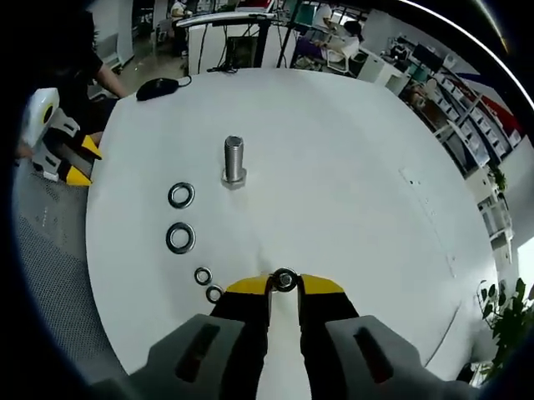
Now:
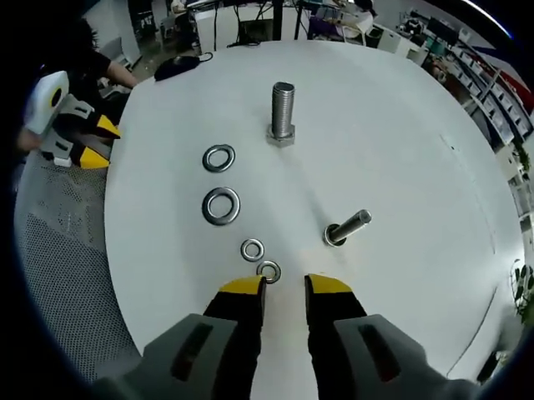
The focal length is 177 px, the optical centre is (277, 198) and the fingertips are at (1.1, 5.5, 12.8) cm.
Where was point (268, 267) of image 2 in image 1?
[215, 290]
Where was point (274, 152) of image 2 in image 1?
[227, 194]
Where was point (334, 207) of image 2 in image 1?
[275, 244]
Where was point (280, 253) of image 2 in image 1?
[225, 280]
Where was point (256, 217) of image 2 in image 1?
[207, 249]
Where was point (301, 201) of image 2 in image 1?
[246, 239]
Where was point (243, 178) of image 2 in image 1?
[199, 216]
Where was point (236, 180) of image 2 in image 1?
[194, 217]
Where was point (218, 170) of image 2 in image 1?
[180, 206]
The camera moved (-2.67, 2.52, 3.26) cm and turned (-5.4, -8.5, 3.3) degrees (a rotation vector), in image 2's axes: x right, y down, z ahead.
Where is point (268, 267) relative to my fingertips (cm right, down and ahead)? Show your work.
Match in image 1: (215, 290)
Lens distortion: too large to triangulate
Depth by eye: about 13.4 cm
Right of the camera: about -0.7 cm
Down from the camera: about 5.5 cm
From the fingertips = (right, down, depth) - fingertips = (-0.7, 5.5, 13.4) - (1.1, 5.5, 12.8) = (-1.8, 0.0, 0.6) cm
Would closing now pinch that exact spot? maybe
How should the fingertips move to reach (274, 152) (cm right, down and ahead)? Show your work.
Match in image 1: (227, 194)
Lens distortion: small
Without the rotation = (227, 194) rotated by (5.4, 8.5, -3.3) degrees = (254, 180)
Disparity in y = 180 - 152 = 28 px
Pixels from centre = 180 - 198 = -18 px
Depth = (focal length * move down - pixels from centre * move ahead) / disparity = (177 * 2.52 - (-18) * 3.26) / 28 = (446.04 - (-58.68)) / 28 = 504.72 / 28 = 18.0 cm
Right of the camera = (x - centre x) * depth / focal length = (274 - 277) * 18.0 / 177 = -0.3 cm
Down from the camera = (y - centre y) * depth / focal length = (152 - 198) * 18.0 / 177 = -4.7 cm
From the fingertips = (right, down, depth) - fingertips = (-0.3, -4.7, 18.0) - (1.1, 5.5, 12.8) = (-1.4, -10.2, 5.2) cm
Would closing now pinch that exact spot? no
